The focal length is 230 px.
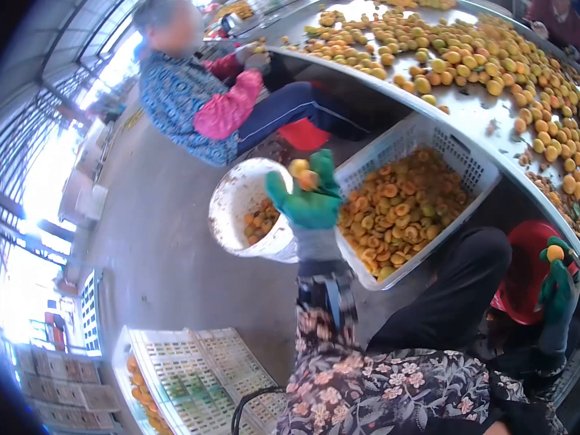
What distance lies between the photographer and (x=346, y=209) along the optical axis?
31.62 inches

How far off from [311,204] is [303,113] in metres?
0.515

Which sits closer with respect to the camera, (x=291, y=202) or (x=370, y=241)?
(x=291, y=202)

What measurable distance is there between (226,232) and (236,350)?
20.30 inches

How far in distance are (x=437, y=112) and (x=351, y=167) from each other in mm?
319

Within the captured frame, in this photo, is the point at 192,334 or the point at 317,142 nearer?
the point at 192,334

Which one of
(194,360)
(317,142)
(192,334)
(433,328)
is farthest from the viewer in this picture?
(317,142)

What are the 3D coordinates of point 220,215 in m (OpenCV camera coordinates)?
(-0.245, -0.006, 0.770)

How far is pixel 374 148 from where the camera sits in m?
0.631

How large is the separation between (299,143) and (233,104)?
1.440ft

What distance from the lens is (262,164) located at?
2.359 ft

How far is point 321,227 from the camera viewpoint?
1.035ft

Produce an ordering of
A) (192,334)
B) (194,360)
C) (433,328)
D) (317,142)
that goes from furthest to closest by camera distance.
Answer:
(317,142), (192,334), (194,360), (433,328)

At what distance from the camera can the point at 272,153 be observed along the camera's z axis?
115.9 cm

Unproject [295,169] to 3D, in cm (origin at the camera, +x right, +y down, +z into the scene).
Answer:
(0.9, -8.3, 38.4)

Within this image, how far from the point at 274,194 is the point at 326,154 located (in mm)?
108

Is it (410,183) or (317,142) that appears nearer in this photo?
(410,183)

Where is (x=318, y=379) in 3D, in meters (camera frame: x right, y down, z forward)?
(0.027, 0.178, 0.199)

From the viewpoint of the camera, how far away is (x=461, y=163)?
589 mm

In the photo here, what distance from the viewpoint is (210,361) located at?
65.5 centimetres

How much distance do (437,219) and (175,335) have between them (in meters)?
0.959

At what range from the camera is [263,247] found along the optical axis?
24.79 inches

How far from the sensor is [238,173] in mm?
773
